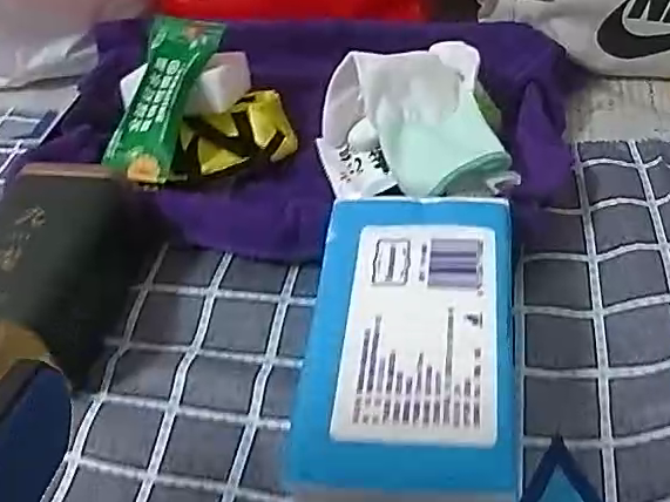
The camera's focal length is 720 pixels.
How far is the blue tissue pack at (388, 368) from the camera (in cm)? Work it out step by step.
Actual span ≈ 8.8 cm
Endpoints: (302, 368), (517, 370)
Span in pixels = √((517 − 302)² + (370 − 368)²) = 215 px
Depth = focal length × actual span / span in pixels = 720 × 8.8 / 215 = 29.5 cm
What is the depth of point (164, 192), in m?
0.41
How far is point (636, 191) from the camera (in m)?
0.42
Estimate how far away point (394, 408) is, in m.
0.27
